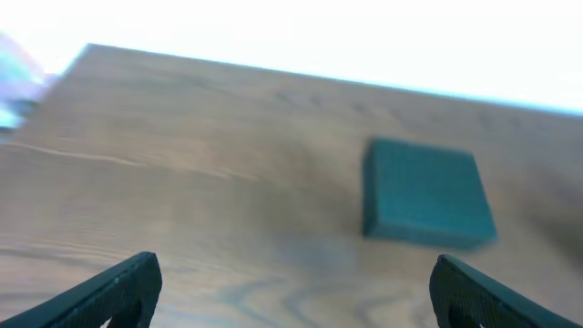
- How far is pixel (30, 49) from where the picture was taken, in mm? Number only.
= 798
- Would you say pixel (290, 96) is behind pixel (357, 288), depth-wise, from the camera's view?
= yep
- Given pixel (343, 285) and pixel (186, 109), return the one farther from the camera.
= pixel (186, 109)
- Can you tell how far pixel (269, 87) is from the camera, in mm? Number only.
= 746
